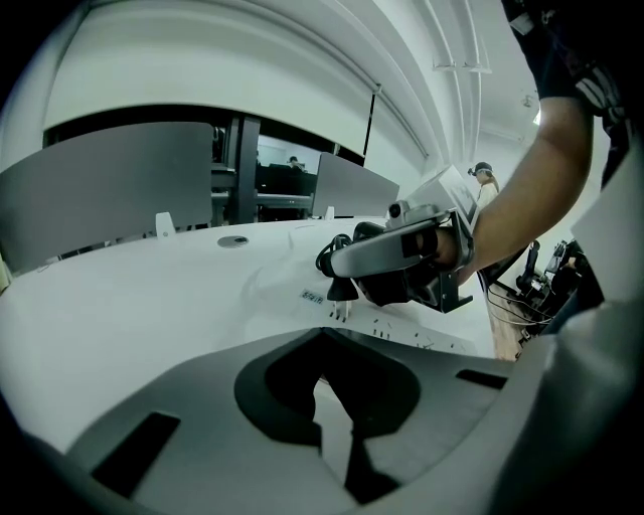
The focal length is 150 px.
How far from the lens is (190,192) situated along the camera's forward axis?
0.27 m

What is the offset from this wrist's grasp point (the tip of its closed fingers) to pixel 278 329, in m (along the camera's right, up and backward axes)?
(-0.050, -0.024, -0.035)

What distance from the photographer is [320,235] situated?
419mm

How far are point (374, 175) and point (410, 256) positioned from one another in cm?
74.6

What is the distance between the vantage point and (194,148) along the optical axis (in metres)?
0.23

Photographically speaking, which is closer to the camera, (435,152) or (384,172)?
(384,172)

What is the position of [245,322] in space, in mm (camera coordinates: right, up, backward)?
(-78, -71, -142)

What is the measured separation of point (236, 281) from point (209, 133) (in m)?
0.33

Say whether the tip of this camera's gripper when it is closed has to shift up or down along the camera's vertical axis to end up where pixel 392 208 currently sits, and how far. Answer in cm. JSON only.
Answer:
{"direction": "up", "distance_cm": 11.3}

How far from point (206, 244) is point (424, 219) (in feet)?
1.18

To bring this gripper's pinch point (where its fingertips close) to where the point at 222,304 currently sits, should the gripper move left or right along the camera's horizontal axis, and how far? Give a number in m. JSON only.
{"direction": "left", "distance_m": 0.120}

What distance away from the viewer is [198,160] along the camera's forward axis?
246 millimetres

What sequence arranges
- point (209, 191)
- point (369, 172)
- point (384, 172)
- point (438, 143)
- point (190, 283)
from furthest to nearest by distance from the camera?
point (438, 143) → point (384, 172) → point (369, 172) → point (209, 191) → point (190, 283)

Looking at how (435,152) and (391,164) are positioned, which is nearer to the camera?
(391,164)

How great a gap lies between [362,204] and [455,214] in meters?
0.67

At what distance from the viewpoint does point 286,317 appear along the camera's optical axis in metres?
0.16

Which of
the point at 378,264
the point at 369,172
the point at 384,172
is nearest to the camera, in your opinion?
the point at 378,264

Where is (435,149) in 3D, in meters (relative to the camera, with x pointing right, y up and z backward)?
(1.595, 1.457, -1.531)

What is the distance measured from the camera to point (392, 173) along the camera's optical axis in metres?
1.35

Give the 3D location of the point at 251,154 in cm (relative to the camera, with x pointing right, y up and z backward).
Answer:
(-29.7, 44.0, -55.9)

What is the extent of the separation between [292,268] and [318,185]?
370 mm

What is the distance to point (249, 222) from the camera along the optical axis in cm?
68.5

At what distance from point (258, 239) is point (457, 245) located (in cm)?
34.6

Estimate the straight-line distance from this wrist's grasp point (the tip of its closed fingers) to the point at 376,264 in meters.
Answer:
0.06

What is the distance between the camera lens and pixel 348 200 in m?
0.65

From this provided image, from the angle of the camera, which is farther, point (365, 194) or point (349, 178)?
point (365, 194)

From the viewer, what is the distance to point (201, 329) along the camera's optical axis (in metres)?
0.12
